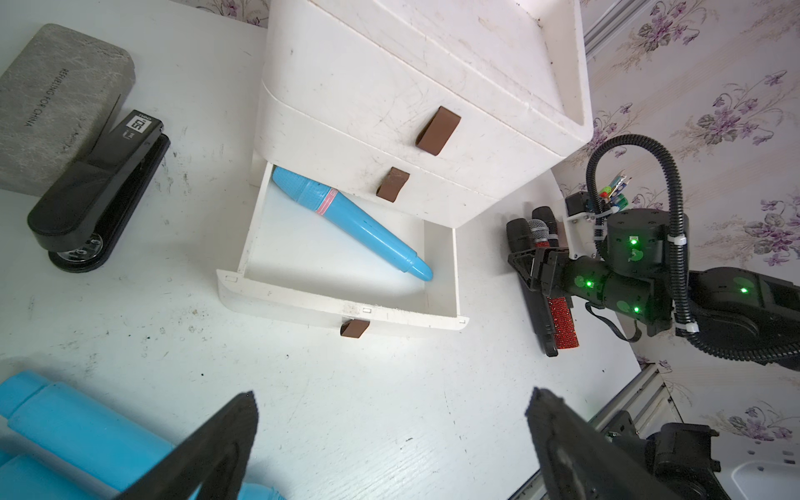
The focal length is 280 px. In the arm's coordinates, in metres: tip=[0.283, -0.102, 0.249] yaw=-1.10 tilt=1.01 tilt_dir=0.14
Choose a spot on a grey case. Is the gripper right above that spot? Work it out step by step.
Grey case: pixel (68, 80)
Going straight down, the gripper lands at: (287, 397)
Error right in the picture ≈ -0.240 m
Error up in the picture ≈ 0.245 m
Picture right, in the arm's axes = (cos(yaw), sin(yaw)) = (cos(-1.10), sin(-1.10)) = (0.454, -0.891)
Picture up, in the arm's axes = (-sin(yaw), cos(yaw)) = (0.891, 0.454)
Move = error right × picture right + error up × picture up = -0.240 × (0.454, -0.891) + 0.245 × (0.891, 0.454) = (0.109, 0.325) m
Goal = tip + move = (0.283, -0.102) + (0.109, 0.325) = (0.392, 0.223) m
Length of the move = √(0.109² + 0.325²) = 0.343 m
Lined up (within 0.02 m)? 0.343 ≥ 0.02, so no
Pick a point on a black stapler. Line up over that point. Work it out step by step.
Black stapler: pixel (79, 217)
Going straight down, the gripper lands at: (287, 397)
Error right in the picture ≈ -0.179 m
Error up in the picture ≈ 0.116 m
Picture right, in the arm's axes = (cos(yaw), sin(yaw)) = (cos(-1.10), sin(-1.10)) = (0.454, -0.891)
Picture up, in the arm's axes = (-sin(yaw), cos(yaw)) = (0.891, 0.454)
Move = error right × picture right + error up × picture up = -0.179 × (0.454, -0.891) + 0.116 × (0.891, 0.454) = (0.022, 0.212) m
Goal = tip + move = (0.283, -0.102) + (0.022, 0.212) = (0.305, 0.110) m
Length of the move = √(0.022² + 0.212²) = 0.213 m
Lined up before the move (within 0.02 m)? 0.213 ≥ 0.02, so no
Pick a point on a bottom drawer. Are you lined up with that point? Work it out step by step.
Bottom drawer: pixel (309, 276)
Going straight down, the gripper lands at: (287, 397)
Error right in the picture ≈ 0.006 m
Error up in the picture ≈ 0.122 m
Picture right, in the arm's axes = (cos(yaw), sin(yaw)) = (cos(-1.10), sin(-1.10)) = (0.454, -0.891)
Picture up, in the arm's axes = (-sin(yaw), cos(yaw)) = (0.891, 0.454)
Move = error right × picture right + error up × picture up = 0.006 × (0.454, -0.891) + 0.122 × (0.891, 0.454) = (0.111, 0.050) m
Goal = tip + move = (0.283, -0.102) + (0.111, 0.050) = (0.394, -0.052) m
Length of the move = √(0.111² + 0.050²) = 0.122 m
Lined up (within 0.02 m)? 0.122 ≥ 0.02, so no
